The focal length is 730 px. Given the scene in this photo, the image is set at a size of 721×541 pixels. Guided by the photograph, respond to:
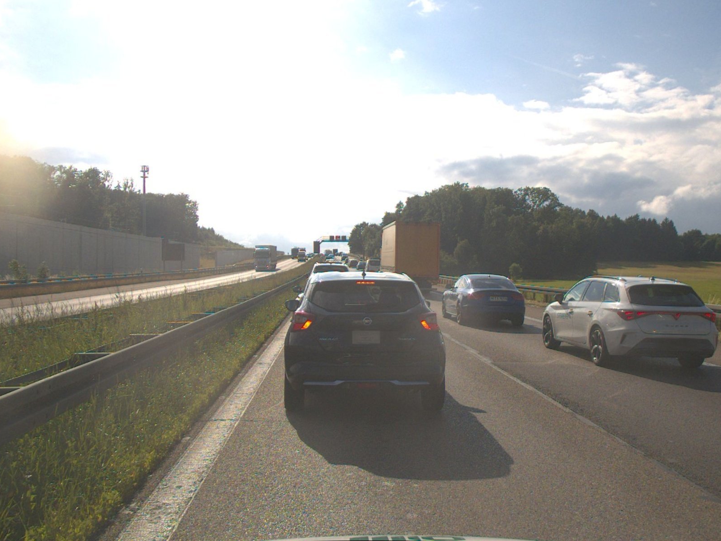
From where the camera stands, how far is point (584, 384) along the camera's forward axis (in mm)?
9665

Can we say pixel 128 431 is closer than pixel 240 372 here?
Yes

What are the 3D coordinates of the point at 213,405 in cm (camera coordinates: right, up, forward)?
(-166, -146, 825)

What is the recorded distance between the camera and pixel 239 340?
43.0 feet

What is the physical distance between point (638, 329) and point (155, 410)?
295 inches

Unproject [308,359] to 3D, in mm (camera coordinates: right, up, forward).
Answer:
(-529, -866, 7483)

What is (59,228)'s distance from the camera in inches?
2635

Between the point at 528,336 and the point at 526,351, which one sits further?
the point at 528,336

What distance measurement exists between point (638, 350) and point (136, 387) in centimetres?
754

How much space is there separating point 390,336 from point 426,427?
3.16 feet

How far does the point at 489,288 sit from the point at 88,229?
6350 centimetres

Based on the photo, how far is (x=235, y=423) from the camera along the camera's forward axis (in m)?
7.22

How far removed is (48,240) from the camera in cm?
6428

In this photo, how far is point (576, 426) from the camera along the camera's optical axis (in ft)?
23.4

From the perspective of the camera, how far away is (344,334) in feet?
23.6

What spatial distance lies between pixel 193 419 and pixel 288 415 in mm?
977

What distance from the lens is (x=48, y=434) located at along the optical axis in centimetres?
548

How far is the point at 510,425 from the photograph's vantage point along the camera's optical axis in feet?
23.7

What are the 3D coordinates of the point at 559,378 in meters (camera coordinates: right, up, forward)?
(2.84, -1.47, 10.32)

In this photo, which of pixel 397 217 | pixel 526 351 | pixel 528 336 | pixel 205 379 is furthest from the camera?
pixel 397 217

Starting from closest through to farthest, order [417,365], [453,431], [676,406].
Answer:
1. [453,431]
2. [417,365]
3. [676,406]

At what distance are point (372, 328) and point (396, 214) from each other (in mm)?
33825

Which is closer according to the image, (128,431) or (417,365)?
(128,431)
